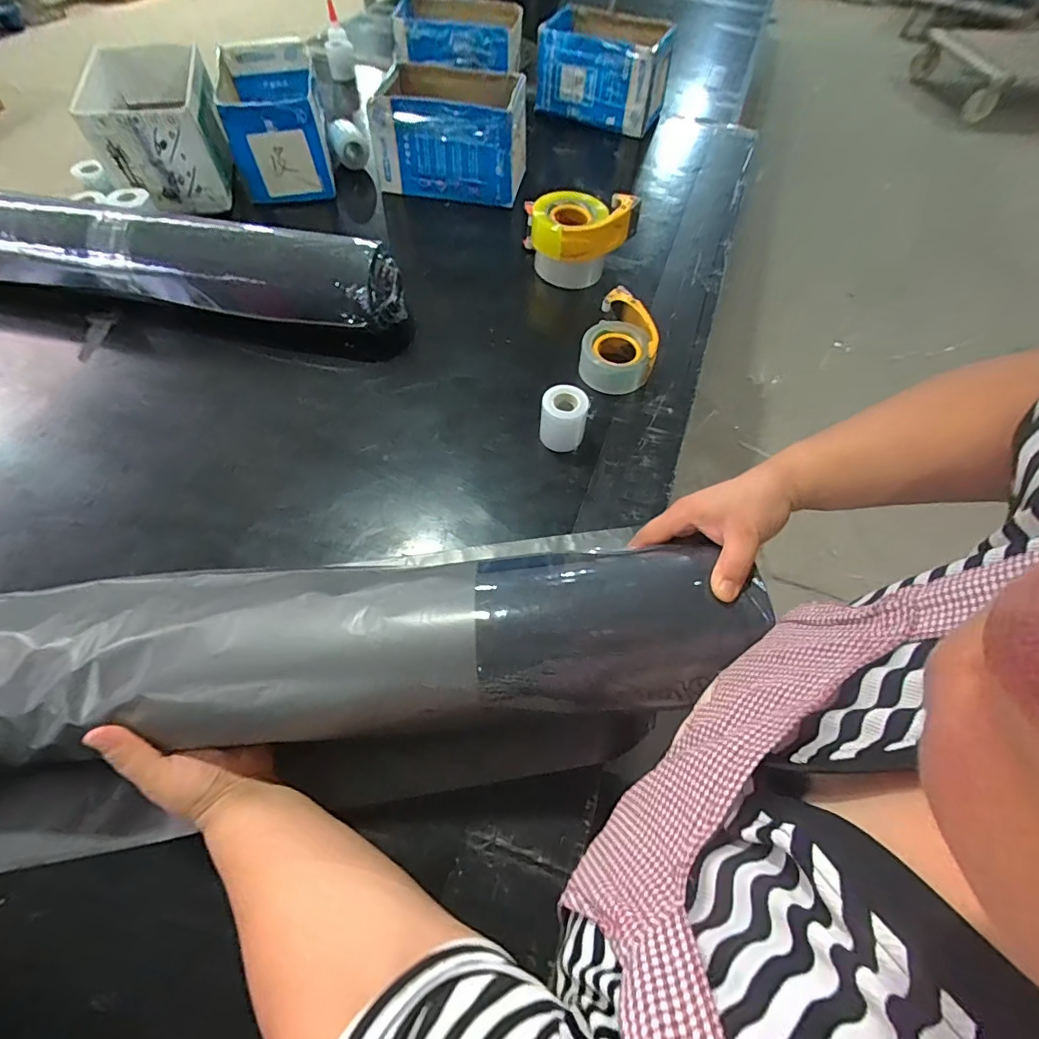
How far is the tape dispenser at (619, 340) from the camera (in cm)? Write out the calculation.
Opposite edges: (619, 286), (619, 396)
Actual size ≈ 16.4 cm
Size in the image = 396 - 286 = 110 px
Focal length ≈ 490 px
Depth = focal length × actual size / size in the image = 490 × 16.4 / 110 = 73.1 cm
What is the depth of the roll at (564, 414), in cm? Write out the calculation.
Opposite edges: (564, 384), (564, 453)
Actual size ≈ 9.2 cm
Size in the image = 453 - 384 = 69 px
Depth = focal length × actual size / size in the image = 490 × 9.2 / 69 = 65.3 cm
